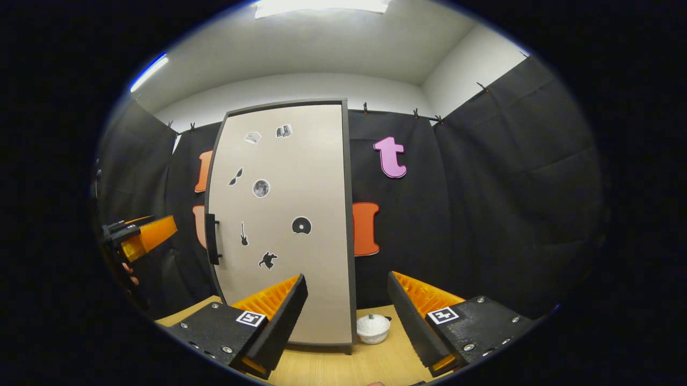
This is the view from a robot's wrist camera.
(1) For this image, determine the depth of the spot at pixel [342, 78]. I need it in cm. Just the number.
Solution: 165.7
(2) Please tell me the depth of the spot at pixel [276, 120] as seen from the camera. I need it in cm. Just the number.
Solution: 42.5
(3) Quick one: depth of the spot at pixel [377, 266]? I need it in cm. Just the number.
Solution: 78.8
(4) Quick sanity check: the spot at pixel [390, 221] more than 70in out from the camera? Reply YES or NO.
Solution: NO
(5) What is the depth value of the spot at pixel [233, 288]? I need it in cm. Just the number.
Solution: 33.9
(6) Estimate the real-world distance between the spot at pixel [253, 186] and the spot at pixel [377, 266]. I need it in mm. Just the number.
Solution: 701
